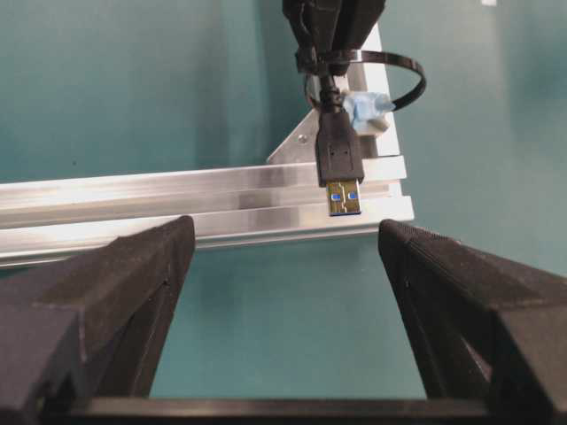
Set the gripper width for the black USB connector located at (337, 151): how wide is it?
0.6 in
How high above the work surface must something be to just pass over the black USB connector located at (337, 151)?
2.6 in
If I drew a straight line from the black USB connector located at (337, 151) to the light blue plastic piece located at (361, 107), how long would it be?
1.8 in
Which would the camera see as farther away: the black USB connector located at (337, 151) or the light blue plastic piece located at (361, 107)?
the light blue plastic piece
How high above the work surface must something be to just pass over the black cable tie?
3.4 in
